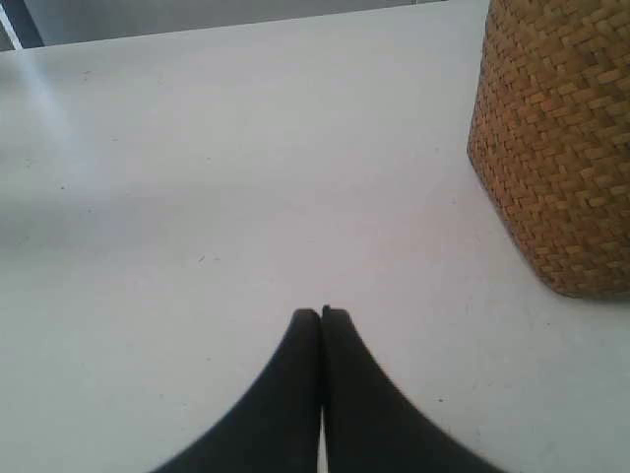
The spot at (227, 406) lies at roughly 0.25 meters from the camera.
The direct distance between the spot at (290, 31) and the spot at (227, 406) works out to 0.54 meters.
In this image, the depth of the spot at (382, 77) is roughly 0.53 meters.
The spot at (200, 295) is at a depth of 0.31 meters.
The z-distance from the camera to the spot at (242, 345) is 0.28 meters.
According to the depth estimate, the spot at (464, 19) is 0.63 meters from the camera.
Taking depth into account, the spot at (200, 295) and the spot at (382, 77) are 0.33 meters apart.
